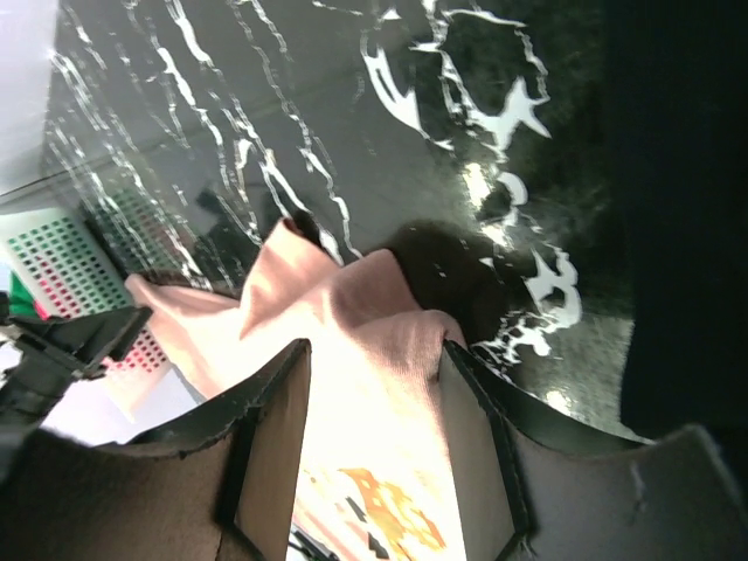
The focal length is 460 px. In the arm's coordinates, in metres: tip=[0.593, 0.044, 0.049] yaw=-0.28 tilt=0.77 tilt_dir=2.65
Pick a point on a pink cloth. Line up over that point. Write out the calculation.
Pink cloth: pixel (388, 394)
Spot straight below the gripper: (391, 330)
Gap right in the image ≈ 0.006 m
Gap up in the image ≈ -0.023 m
Image right, in the arm's axes = (cos(yaw), sin(yaw)) = (cos(-0.28), sin(-0.28)) = (0.961, -0.276)
Image up, in the arm's axes = (-sin(yaw), cos(yaw)) = (0.276, 0.961)
Move = gap right * image right + gap up * image up = 0.006 * (0.961, -0.276) + (-0.023) * (0.276, 0.961) = (-0.001, -0.024) m
Target = tip + move = (0.593, 0.044) + (-0.001, -0.024) = (0.592, 0.020) m
Distance to move = sqrt((-0.001)^2 + (-0.024)^2) = 0.024 m
Lined up already (within 0.02 m)? 0.024 >= 0.02, so no
